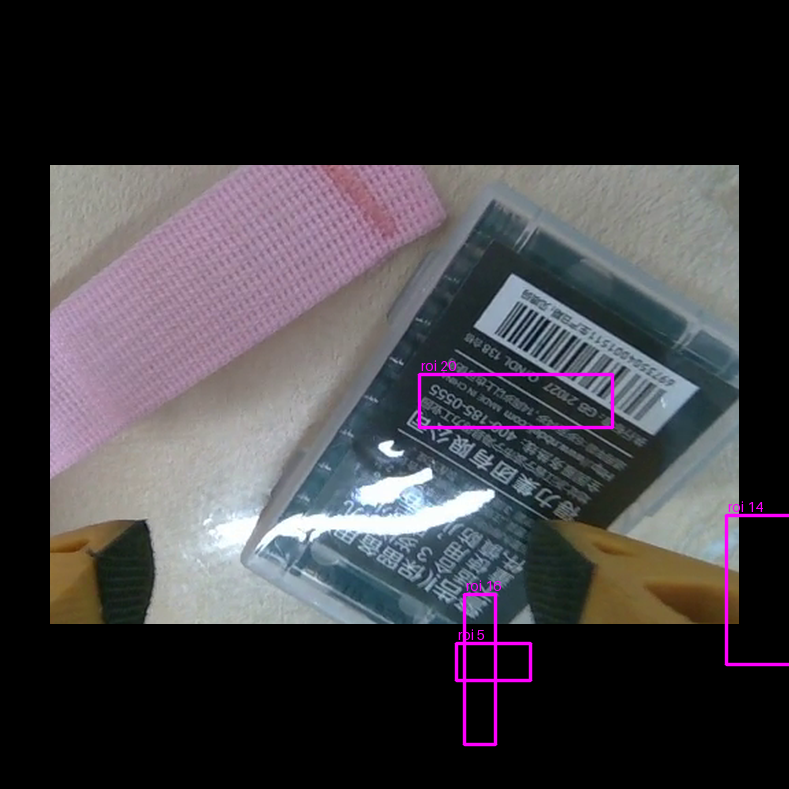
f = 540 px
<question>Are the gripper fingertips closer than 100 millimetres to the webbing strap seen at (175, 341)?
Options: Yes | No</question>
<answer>Yes</answer>
